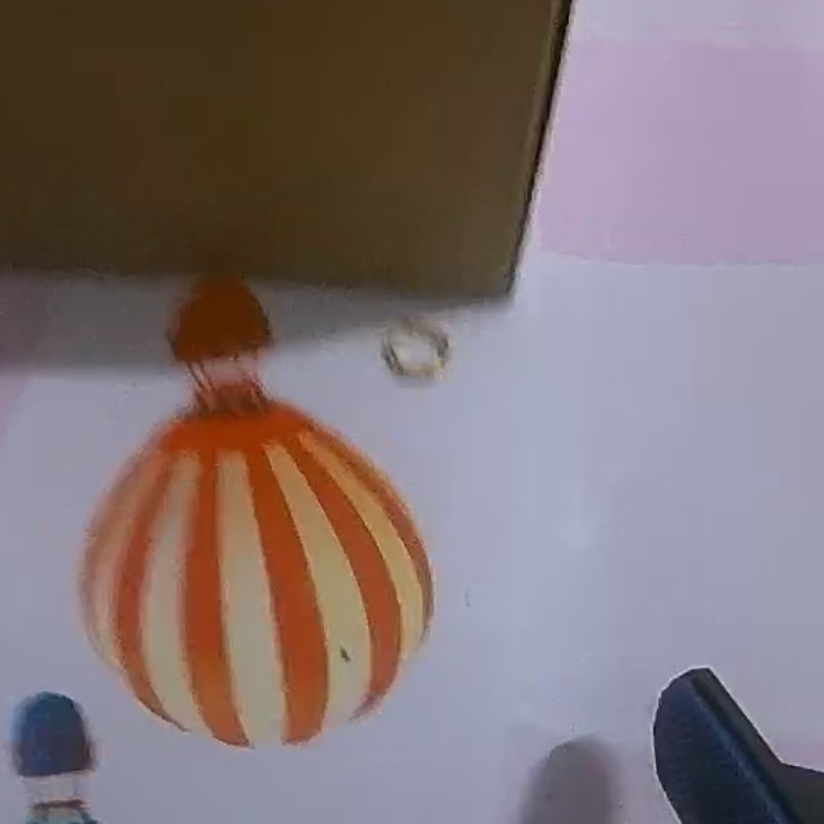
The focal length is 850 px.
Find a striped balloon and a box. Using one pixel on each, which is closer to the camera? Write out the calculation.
Striped balloon: pixel (258, 594), depth ≈ 14.1 cm
Box: pixel (69, 0), depth ≈ 11.6 cm
Depths: 11.6 < 14.1
Closer to the camera: box
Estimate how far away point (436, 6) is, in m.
0.112
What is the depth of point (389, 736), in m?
0.128
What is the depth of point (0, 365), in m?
0.170
